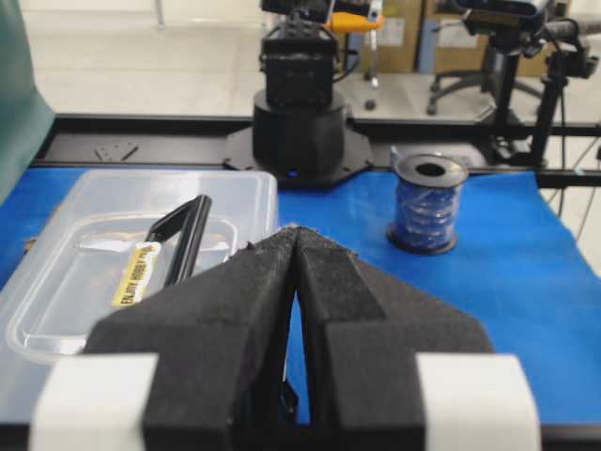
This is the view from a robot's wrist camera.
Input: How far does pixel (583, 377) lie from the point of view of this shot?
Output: ~0.087 m
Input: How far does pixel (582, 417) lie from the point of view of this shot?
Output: ~0.086 m
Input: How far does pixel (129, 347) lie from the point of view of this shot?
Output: ~0.062 m
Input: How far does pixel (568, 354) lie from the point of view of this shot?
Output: ~0.088 m
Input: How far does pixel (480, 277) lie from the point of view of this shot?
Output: ~0.119 m
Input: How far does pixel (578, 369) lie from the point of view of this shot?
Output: ~0.087 m
